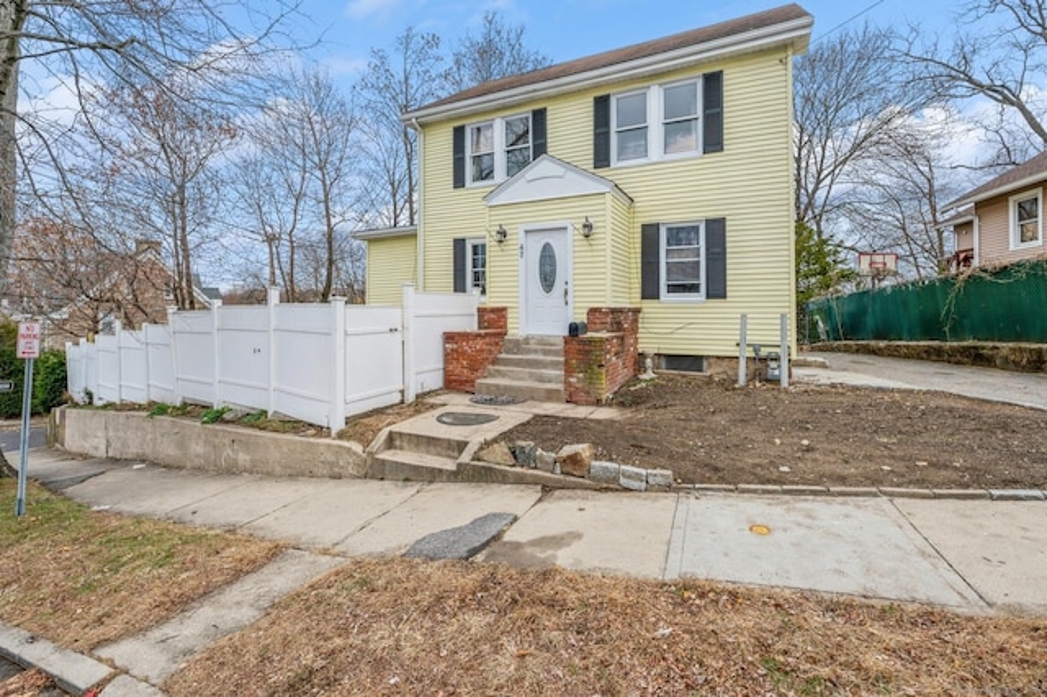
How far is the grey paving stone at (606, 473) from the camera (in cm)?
468.0
